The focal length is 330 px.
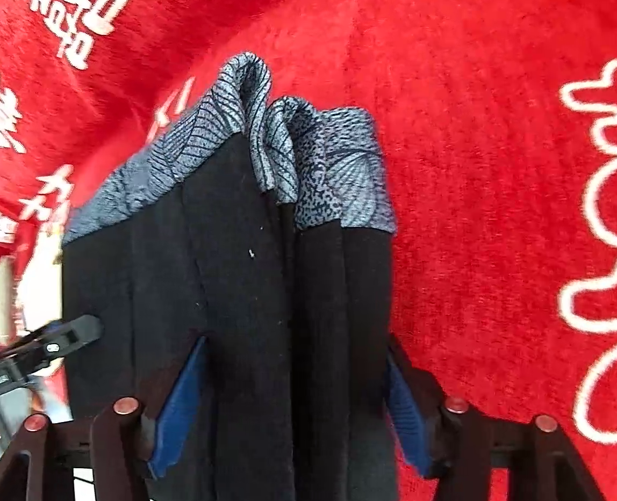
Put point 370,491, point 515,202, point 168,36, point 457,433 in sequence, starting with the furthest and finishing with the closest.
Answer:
point 168,36, point 515,202, point 370,491, point 457,433

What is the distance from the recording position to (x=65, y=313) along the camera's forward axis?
0.207 m

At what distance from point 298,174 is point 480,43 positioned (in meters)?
0.129

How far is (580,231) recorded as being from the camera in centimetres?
9.4

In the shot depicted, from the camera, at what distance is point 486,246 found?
4.59 inches

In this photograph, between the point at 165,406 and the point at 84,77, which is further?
the point at 84,77

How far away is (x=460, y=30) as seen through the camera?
0.138m

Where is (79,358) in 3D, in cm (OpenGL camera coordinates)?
(-16.7, -7.9, -19.3)

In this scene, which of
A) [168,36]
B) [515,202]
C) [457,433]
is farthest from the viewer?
[168,36]

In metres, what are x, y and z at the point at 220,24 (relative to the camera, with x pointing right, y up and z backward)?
(-0.082, 0.218, -0.258)

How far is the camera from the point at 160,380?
81mm

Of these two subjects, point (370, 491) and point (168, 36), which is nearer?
point (370, 491)

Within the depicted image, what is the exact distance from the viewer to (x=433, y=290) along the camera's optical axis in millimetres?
126

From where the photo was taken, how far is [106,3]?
0.674 ft

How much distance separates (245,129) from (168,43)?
27.9 centimetres

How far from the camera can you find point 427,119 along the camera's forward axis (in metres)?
0.142

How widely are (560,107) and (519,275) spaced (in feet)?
0.257

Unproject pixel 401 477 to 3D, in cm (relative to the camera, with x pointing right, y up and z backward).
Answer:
(4.0, -9.6, -11.3)

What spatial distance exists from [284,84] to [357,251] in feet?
0.529

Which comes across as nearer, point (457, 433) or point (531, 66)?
point (457, 433)

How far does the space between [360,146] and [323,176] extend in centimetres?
2.7

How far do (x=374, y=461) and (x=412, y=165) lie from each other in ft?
0.395

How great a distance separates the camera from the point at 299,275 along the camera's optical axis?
3.68 inches
